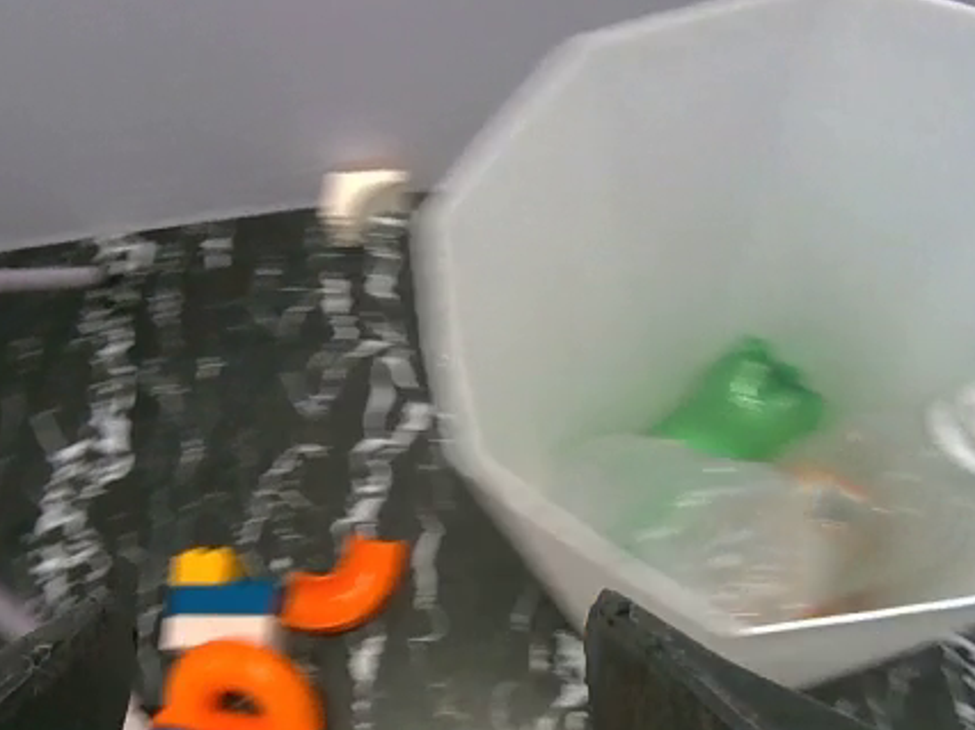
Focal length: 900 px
From which side should air be blown at the green bottle at (742, 401) to move it toward the photo's middle, left or right? Return JSON.

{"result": "right"}

Where should a robot be, right or left of the bin at (639, 211), to pull it away from the side edge of the picture it's nearest? Return JSON.

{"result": "left"}

If a hand at the photo's centre reaches for the green bottle at (742, 401), does it go left or right? Return JSON.

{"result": "right"}

